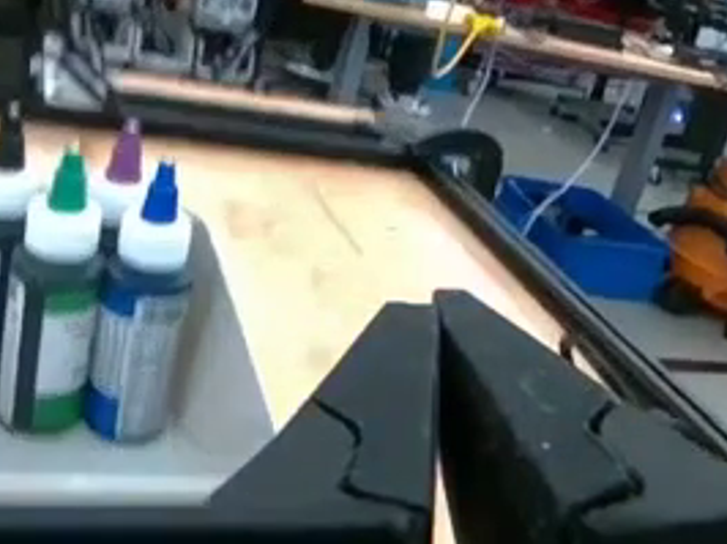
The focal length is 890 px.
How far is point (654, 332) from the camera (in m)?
2.64
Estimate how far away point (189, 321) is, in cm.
36.1
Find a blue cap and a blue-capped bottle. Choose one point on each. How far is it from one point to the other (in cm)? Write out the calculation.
Blue cap: pixel (162, 192), depth ≈ 33.8 cm
Blue-capped bottle: pixel (143, 299), depth ≈ 34.2 cm
Difference across the image ≈ 4.2 cm
Depth difference = 34.2 - 33.8 = 0.4 cm
Distance = √(difference across the image² + depth difference²) = √(4.2² + 0.4²) = 4.2 cm
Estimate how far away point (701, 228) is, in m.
2.77
